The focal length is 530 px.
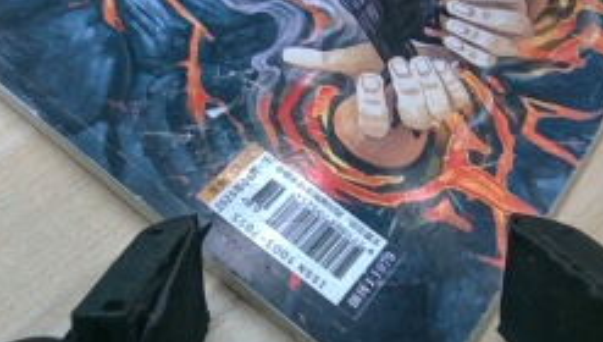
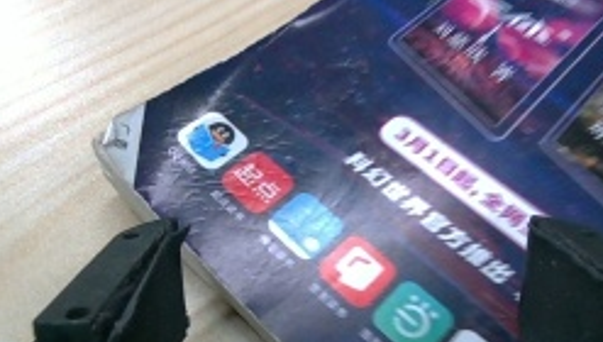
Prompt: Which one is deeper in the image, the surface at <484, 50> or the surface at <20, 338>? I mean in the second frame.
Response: The more distant is the surface at <484, 50>.

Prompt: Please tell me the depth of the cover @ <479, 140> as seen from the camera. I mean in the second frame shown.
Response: Estimated at 117 millimeters.

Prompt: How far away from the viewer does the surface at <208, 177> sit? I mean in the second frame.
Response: I'd say 107 millimeters.

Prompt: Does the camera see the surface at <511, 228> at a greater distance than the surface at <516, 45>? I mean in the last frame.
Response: No

